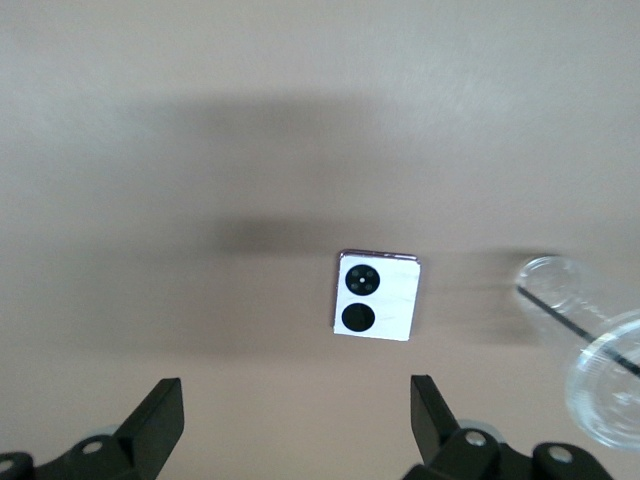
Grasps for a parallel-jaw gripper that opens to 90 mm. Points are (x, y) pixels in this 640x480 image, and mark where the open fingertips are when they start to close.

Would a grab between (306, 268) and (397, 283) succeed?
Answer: No

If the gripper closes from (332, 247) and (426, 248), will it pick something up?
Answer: No

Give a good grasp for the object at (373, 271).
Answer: [[329, 291], [421, 300]]

